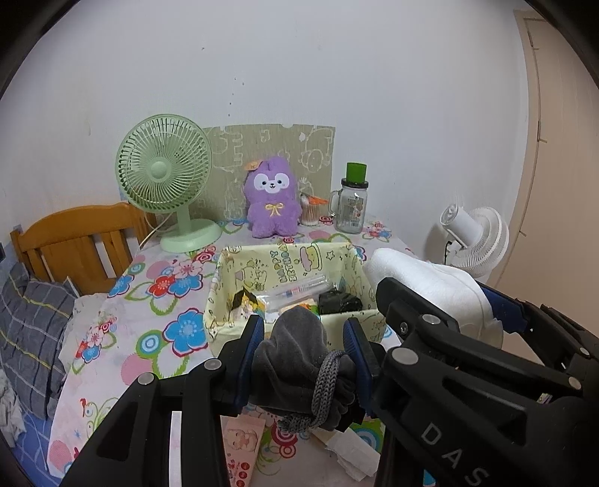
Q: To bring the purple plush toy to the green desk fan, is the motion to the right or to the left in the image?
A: Left
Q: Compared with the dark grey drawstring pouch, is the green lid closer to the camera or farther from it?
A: Farther
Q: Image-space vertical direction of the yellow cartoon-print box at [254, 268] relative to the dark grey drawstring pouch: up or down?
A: Up
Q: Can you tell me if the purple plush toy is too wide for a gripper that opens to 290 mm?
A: No
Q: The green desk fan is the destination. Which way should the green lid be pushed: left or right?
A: Left
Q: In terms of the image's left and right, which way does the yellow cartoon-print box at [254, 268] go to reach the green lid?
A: Right
